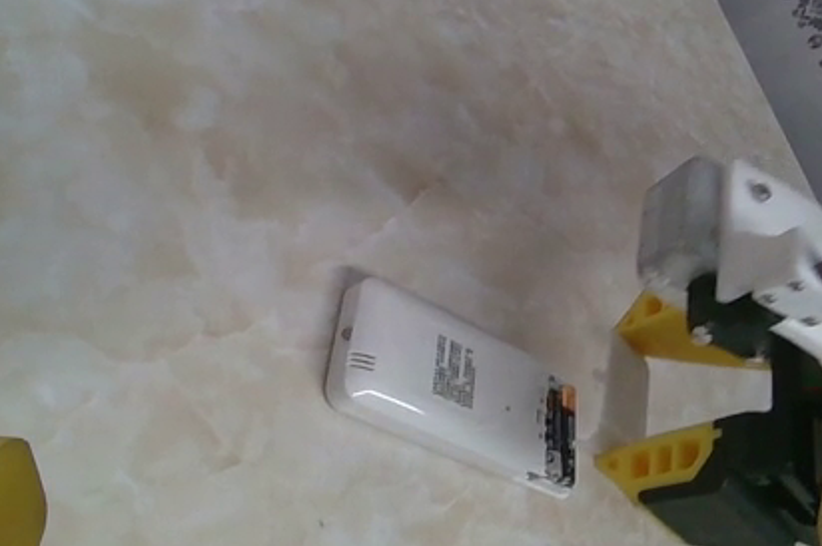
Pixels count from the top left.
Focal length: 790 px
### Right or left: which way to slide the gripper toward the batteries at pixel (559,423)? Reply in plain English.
That's right.

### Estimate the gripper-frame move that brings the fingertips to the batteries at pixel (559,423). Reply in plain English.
Move the gripper 5.6 cm to the right, 16.8 cm down and 19.7 cm forward.

